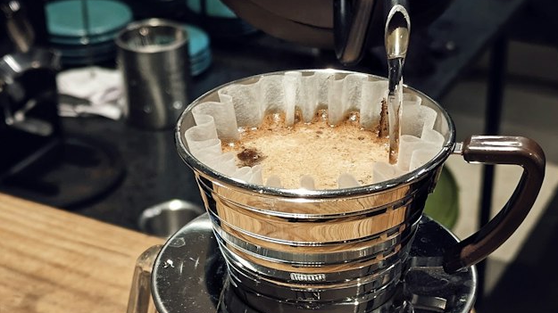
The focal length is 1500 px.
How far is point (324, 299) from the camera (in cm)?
55.3
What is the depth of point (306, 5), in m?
0.676
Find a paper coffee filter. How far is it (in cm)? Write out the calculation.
Position in the image: (310, 100)
Edges: (195, 119), (443, 121)
Size in the image = sqrt((443 - 195)**2 + (121 - 119)**2) = 248 px
Physical size ~ 9.8 cm
Depth = focal length * physical size / size in the image = 1500 * 9.8 / 248 = 59.3 cm
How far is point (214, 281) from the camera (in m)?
0.596
